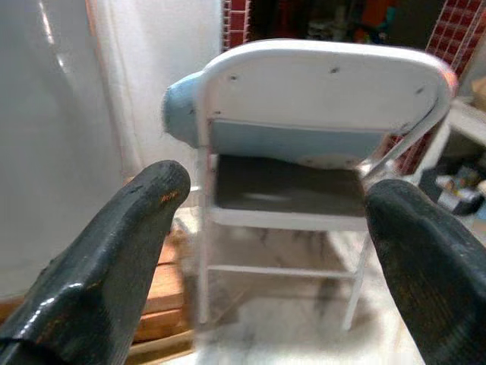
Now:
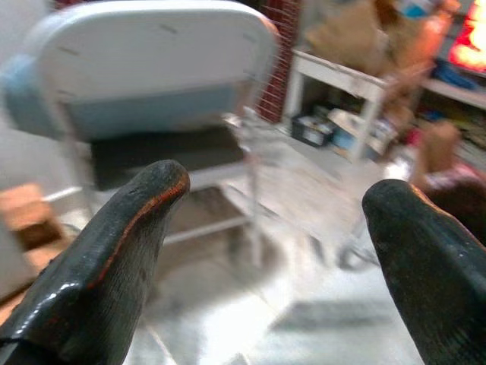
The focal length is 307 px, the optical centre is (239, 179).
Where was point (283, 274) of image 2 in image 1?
[373, 353]
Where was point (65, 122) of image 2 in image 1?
[207, 137]
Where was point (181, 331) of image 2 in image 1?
out of view
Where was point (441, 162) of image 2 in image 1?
out of view
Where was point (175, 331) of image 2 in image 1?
[242, 364]
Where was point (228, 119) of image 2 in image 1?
[361, 166]
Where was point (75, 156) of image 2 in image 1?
[205, 165]
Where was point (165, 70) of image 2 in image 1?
[317, 109]
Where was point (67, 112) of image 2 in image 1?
[212, 128]
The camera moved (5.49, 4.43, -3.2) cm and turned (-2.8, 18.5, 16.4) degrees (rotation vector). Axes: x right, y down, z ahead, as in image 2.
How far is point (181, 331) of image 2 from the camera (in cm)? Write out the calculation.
Match in image 1: out of view, so can't triangulate
Depth by eye ≈ 81.7 cm
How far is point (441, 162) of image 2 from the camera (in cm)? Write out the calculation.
Match in image 1: out of view, so can't triangulate
Depth by eye ≈ 96.4 cm
